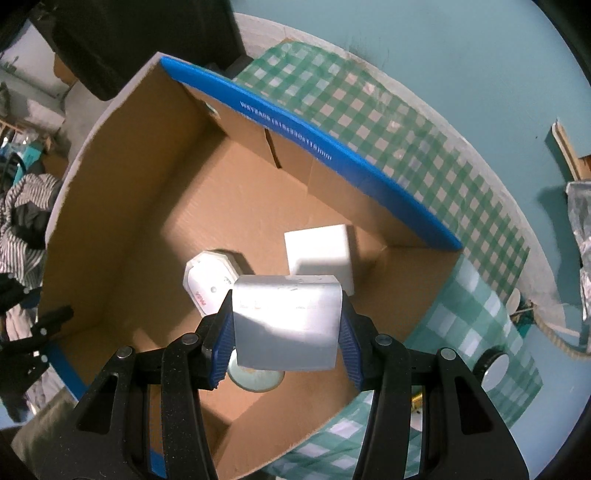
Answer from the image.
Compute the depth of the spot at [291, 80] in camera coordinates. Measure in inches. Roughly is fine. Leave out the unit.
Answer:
22
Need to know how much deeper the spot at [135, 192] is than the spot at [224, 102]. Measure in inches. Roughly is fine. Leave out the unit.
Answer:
2
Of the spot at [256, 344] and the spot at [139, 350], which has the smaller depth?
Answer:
spot at [256, 344]
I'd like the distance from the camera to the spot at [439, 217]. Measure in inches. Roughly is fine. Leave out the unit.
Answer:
20
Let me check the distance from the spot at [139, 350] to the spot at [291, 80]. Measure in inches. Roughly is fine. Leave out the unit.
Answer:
28
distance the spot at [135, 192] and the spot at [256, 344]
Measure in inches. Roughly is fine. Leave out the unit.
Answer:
7
